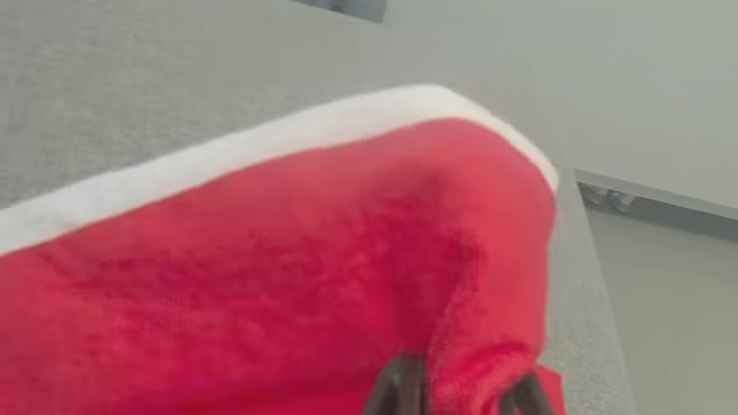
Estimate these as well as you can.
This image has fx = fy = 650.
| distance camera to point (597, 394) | 0.263 m. |
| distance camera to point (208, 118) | 0.314 m. |
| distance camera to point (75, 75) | 0.324 m. |
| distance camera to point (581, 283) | 0.316 m. |
